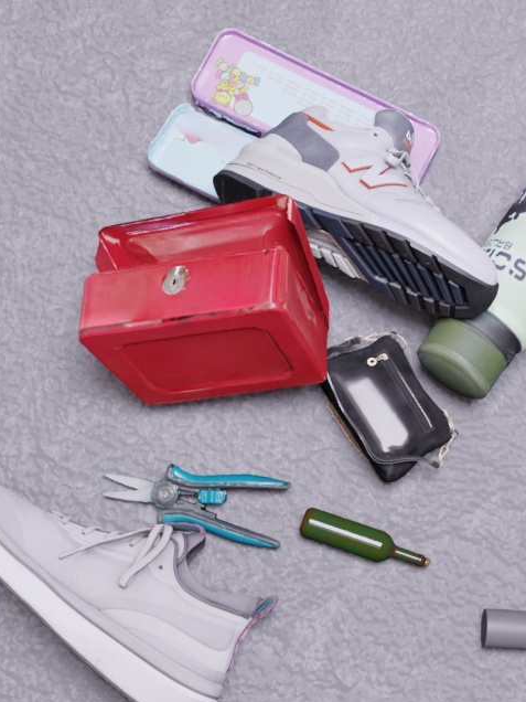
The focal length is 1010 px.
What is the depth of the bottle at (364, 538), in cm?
79.9
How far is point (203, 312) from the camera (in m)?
0.69
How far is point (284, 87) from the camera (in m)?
0.83
